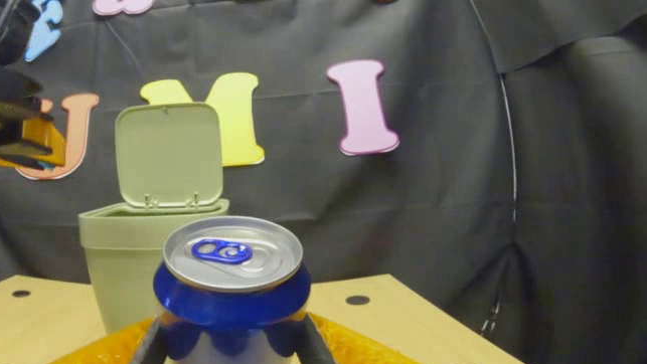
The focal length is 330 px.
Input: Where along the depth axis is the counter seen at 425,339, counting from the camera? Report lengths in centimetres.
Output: 49.7 cm
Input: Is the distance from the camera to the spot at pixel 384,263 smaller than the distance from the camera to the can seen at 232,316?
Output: No
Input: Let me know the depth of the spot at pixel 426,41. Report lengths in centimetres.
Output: 87.2 cm
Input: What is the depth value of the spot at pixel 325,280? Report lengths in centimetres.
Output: 87.5 cm
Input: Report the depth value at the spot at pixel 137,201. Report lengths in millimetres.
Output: 504 mm
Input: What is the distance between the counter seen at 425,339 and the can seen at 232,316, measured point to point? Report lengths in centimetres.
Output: 53.4 cm
